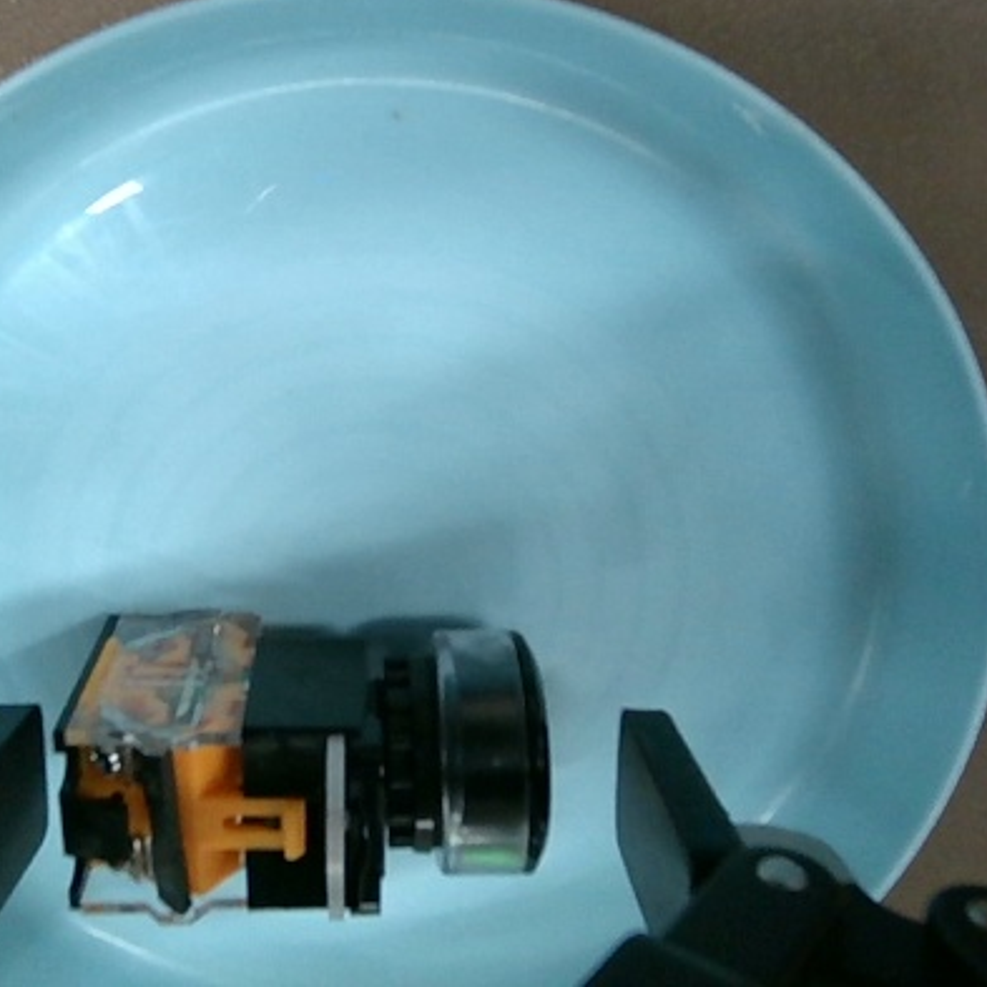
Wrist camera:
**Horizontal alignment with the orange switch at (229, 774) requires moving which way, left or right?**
Left, no doubt.

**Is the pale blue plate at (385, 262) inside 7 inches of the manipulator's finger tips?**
yes

